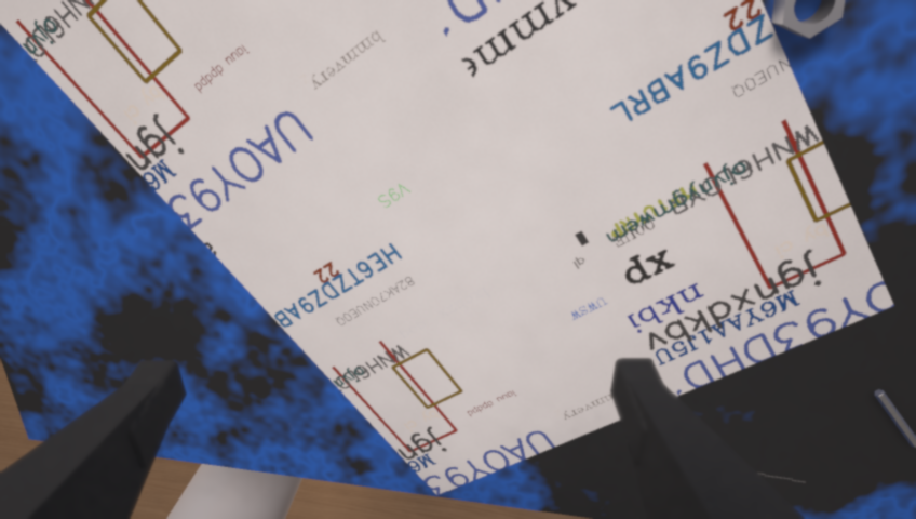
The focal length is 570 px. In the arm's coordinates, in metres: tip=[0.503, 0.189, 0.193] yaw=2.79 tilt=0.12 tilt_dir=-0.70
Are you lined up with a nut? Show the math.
Nut: pixel (810, 25)
Where the gripper would land: (455, 184)
Error right in the picture ≈ 0.104 m
Error up in the picture ≈ 0.055 m
Picture right, in the arm's axes = (cos(yaw), sin(yaw)) = (cos(2.79), sin(2.79)) = (-0.939, 0.344)
Picture up, in the arm's axes = (-sin(yaw), cos(yaw)) = (-0.344, -0.939)
Move = error right × picture right + error up × picture up = 0.104 × (-0.939, 0.344) + 0.055 × (-0.344, -0.939) = (-0.117, -0.016) m
Goal = tip + move = (0.503, 0.189) + (-0.117, -0.016) = (0.386, 0.173) m
Distance to move = √((-0.117)² + (-0.016)²) = 0.118 m
Lined up (within 0.02 m)? 0.118 ≥ 0.02, so no
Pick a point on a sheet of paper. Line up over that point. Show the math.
Sheet of paper: pixel (482, 194)
Where the gripper would land: (455, 184)
Error right in the picture ≈ 0.010 m
Error up in the picture ≈ -0.004 m
Picture right, in the arm's axes = (cos(yaw), sin(yaw)) = (cos(2.79), sin(2.79)) = (-0.939, 0.344)
Picture up, in the arm's axes = (-sin(yaw), cos(yaw)) = (-0.344, -0.939)
Move = error right × picture right + error up × picture up = 0.010 × (-0.939, 0.344) + (-0.004) × (-0.344, -0.939) = (-0.008, 0.007) m
Goal = tip + move = (0.503, 0.189) + (-0.008, 0.007) = (0.495, 0.196) m
Distance to move = √((-0.008)² + 0.007²) = 0.011 m
Already lined up (within 0.02 m)? 0.011 < 0.02, so yes
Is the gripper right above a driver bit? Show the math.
Driver bit: pixel (896, 416)
Where the gripper would land: (455, 184)
Error right in the picture ≈ 0.179 m
Error up in the picture ≈ -0.091 m
Picture right, in the arm's axes = (cos(yaw), sin(yaw)) = (cos(2.79), sin(2.79)) = (-0.939, 0.344)
Picture up, in the arm's axes = (-sin(yaw), cos(yaw)) = (-0.344, -0.939)
Move = error right × picture right + error up × picture up = 0.179 × (-0.939, 0.344) + (-0.091) × (-0.344, -0.939) = (-0.137, 0.147) m
Goal = tip + move = (0.503, 0.189) + (-0.137, 0.147) = (0.366, 0.336) m
Distance to move = √((-0.137)² + 0.147²) = 0.201 m
Lined up (within 0.02 m)? 0.201 ≥ 0.02, so no
